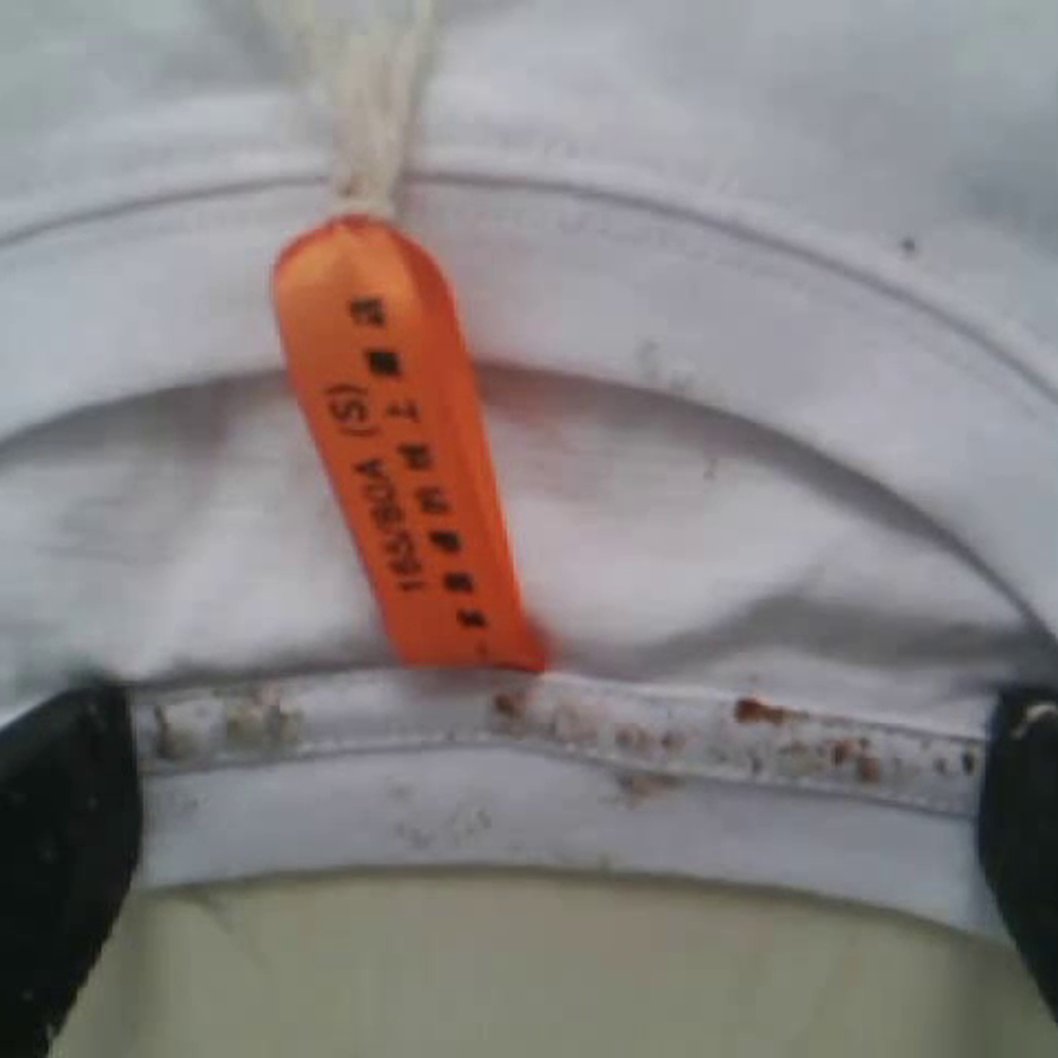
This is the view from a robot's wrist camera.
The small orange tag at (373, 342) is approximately 1.4 cm in width.
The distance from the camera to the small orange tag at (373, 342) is 8.6 cm.
